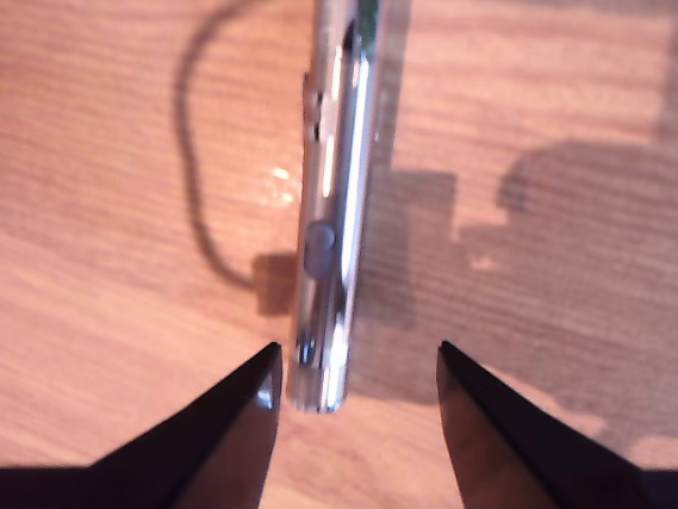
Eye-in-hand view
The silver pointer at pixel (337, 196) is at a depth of 13 centimeters.
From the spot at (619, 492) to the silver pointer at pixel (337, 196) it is 8 centimeters.
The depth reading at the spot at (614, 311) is 13 centimeters.
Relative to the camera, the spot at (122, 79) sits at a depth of 14 centimeters.
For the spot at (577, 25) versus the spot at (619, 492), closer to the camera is the spot at (619, 492).
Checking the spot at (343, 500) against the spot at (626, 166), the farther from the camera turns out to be the spot at (343, 500).
